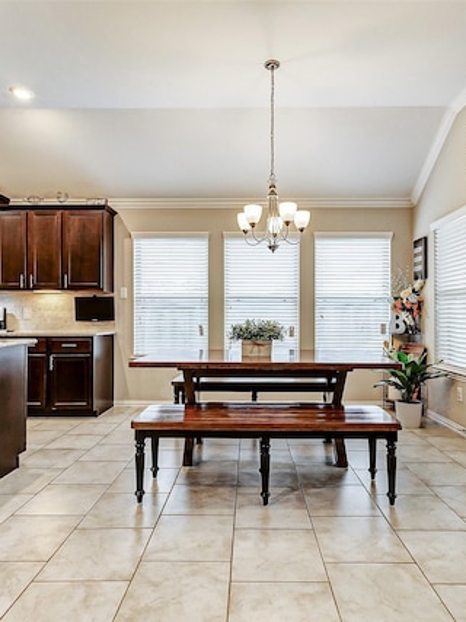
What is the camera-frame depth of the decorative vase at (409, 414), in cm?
444.9
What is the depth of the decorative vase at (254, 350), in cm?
319.1
